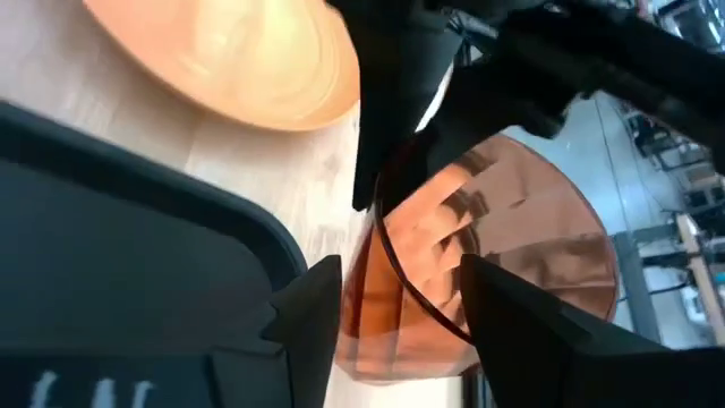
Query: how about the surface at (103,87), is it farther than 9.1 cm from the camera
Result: Yes
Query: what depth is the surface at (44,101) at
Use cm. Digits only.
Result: 19.0
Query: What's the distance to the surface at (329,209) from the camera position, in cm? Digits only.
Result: 29.7
